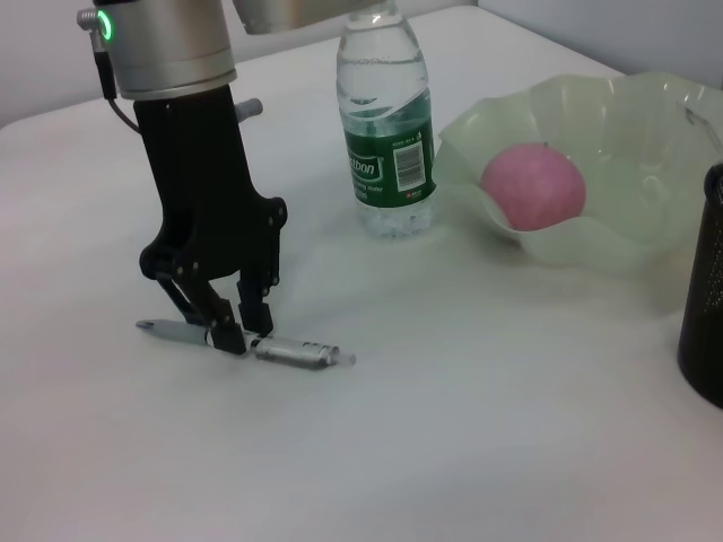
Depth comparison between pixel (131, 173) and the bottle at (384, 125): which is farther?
Pixel (131, 173).
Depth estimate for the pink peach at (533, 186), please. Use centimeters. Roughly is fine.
42 cm.
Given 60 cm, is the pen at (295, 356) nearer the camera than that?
Yes.
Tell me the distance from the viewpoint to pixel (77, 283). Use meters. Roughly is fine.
0.49 m.
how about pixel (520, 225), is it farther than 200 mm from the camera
Yes.
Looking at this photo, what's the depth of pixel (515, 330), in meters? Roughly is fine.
0.39 m.
